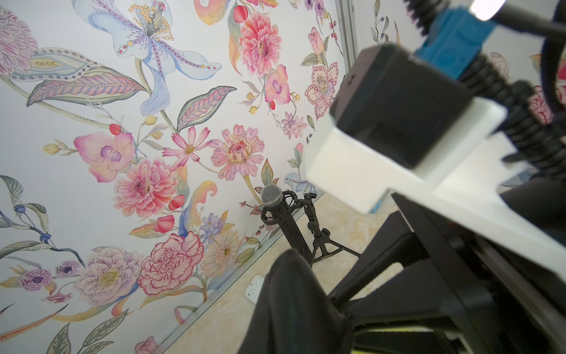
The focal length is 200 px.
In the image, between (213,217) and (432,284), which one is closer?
(432,284)

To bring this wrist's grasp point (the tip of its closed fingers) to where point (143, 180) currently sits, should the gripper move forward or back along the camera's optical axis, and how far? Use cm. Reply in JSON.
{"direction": "forward", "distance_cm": 31.4}

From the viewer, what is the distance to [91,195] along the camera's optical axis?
366 millimetres

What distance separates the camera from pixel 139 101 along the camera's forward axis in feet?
1.243

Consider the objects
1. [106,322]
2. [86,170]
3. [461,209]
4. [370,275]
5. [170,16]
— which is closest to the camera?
[461,209]

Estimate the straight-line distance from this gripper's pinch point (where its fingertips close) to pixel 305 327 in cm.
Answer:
3.9

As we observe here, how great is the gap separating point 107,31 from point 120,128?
15.0cm

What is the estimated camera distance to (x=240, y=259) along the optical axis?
60.2 centimetres

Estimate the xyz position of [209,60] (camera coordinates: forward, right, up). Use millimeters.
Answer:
(435, -155, 231)

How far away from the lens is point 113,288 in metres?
0.418

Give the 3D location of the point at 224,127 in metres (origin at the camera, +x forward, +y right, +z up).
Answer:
(0.487, -0.136, 0.103)

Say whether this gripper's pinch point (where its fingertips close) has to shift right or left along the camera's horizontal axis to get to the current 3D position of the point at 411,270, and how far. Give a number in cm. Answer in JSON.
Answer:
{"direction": "right", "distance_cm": 6.1}

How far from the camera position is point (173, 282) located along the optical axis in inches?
19.41

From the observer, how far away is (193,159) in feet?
1.506

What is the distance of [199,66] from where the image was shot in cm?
42.6

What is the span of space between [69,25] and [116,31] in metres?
0.059

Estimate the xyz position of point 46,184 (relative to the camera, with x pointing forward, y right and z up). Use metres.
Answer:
(0.330, -0.389, -0.018)

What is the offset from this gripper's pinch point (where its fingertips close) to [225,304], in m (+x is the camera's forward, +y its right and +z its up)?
(0.424, -0.144, -0.272)

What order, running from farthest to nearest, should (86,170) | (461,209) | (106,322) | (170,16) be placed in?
(106,322), (170,16), (86,170), (461,209)

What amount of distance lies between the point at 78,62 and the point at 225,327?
22.49 inches

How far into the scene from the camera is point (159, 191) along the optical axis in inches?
16.99

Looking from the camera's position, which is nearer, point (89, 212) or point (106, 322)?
point (89, 212)

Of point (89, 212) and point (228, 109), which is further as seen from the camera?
point (228, 109)

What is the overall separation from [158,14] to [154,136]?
0.211 meters

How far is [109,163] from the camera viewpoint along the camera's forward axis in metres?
0.371

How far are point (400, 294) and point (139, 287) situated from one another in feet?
1.816

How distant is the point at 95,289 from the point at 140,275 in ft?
0.246
